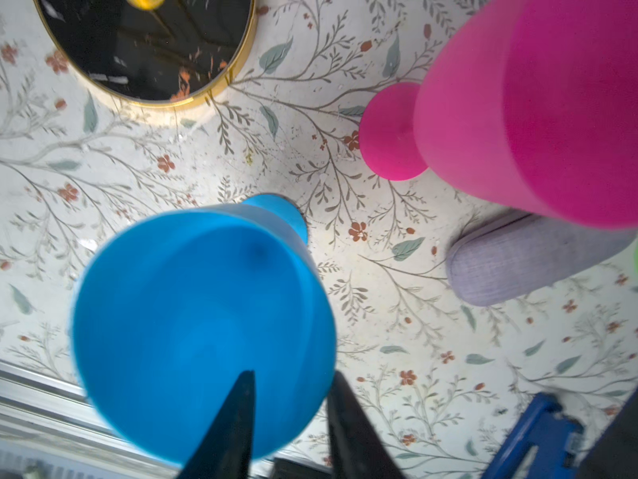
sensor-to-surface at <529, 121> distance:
8.2 cm
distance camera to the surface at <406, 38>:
22.2 cm
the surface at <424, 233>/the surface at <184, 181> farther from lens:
the surface at <424, 233>
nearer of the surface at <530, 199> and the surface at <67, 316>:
the surface at <530, 199>
